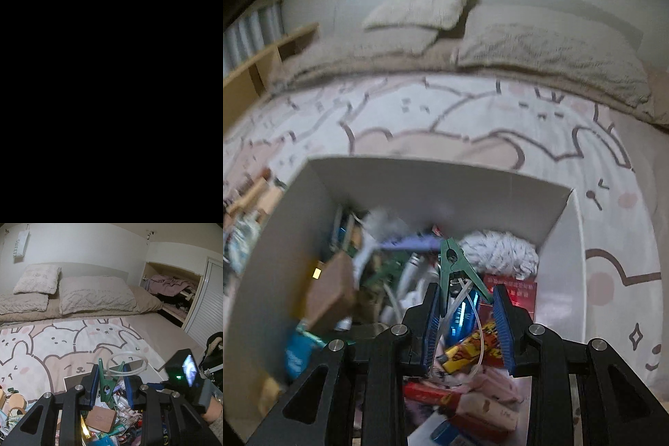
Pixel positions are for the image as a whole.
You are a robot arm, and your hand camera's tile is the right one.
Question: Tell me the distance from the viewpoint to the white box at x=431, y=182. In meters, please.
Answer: It's about 0.184m away.

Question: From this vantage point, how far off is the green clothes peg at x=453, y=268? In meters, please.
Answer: The camera is 0.131m from the green clothes peg at x=453, y=268.

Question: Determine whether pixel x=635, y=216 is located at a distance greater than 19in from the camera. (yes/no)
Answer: No.

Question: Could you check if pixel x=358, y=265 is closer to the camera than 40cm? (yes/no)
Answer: Yes.

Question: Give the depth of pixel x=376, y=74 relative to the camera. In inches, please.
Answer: Maybe 23.1in.

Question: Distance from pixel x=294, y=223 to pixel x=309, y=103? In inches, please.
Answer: They're about 25.4in apart.

